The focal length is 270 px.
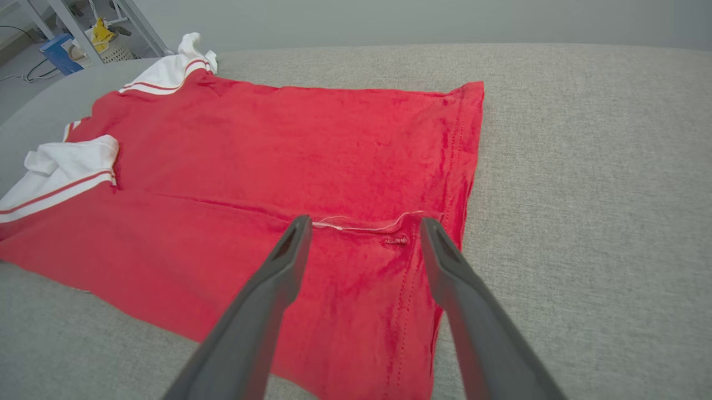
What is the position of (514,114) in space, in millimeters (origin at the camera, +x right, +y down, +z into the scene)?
(128, -67, 216)

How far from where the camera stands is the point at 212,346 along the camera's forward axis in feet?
0.194

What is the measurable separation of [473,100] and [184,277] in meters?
0.244

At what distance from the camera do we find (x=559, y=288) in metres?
0.144

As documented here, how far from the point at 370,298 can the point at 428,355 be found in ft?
0.131

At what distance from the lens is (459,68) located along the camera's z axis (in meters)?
0.267

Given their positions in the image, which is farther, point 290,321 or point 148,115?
point 148,115

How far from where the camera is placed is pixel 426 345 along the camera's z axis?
134mm

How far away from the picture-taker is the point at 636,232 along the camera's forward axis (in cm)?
15.2

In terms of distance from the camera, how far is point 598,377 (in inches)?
4.81

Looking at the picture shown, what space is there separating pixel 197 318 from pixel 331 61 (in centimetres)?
28.4

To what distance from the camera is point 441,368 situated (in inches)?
5.35

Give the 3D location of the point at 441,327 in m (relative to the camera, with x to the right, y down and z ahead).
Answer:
(0.047, 0.069, 0.144)

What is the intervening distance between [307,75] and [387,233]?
8.58 inches

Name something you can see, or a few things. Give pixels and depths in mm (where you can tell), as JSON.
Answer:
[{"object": "white seam thread", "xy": [340, 228]}, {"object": "blue box", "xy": [55, 46], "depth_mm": 1170}]

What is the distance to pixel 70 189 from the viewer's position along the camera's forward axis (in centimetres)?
24.2

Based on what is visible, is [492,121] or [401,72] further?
[401,72]

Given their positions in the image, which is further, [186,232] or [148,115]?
[148,115]
